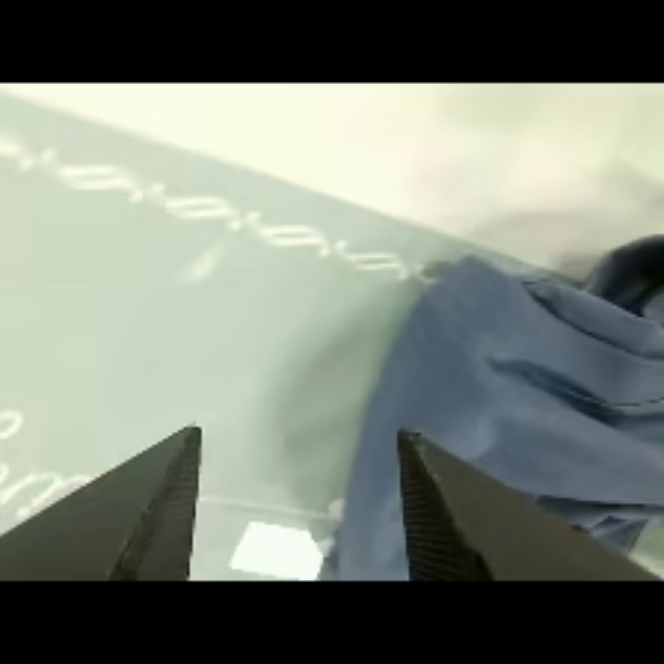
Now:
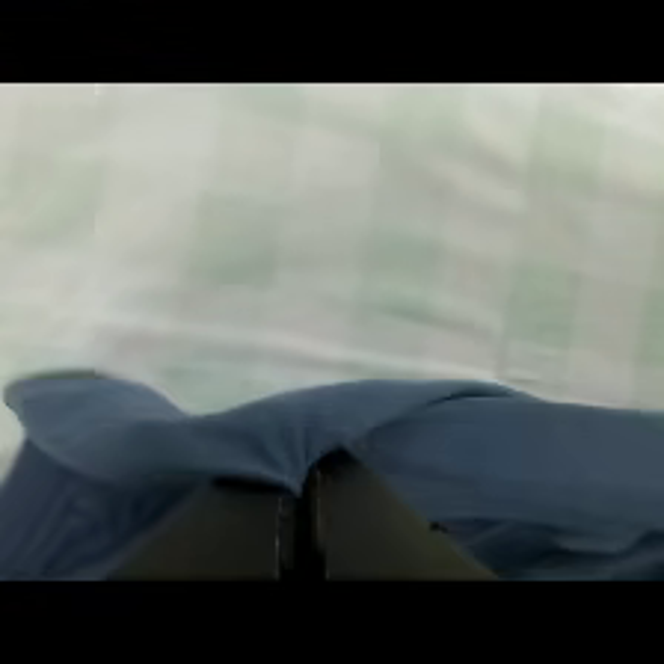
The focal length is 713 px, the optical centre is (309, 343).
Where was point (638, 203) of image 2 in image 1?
out of view
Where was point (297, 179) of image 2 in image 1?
out of view
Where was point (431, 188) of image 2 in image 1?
out of view
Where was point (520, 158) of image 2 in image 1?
out of view
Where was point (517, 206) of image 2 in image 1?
out of view
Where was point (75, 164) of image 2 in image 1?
out of view
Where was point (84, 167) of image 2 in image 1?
out of view
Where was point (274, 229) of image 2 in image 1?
out of view
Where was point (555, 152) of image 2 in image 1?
out of view
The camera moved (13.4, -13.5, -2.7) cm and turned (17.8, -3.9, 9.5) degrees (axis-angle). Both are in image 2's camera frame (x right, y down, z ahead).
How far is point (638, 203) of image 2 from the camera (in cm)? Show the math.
In image 1: out of view, so can't triangulate
Depth ≈ 36.5 cm
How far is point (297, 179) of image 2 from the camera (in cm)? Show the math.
In image 1: out of view, so can't triangulate
Depth ≈ 31.6 cm
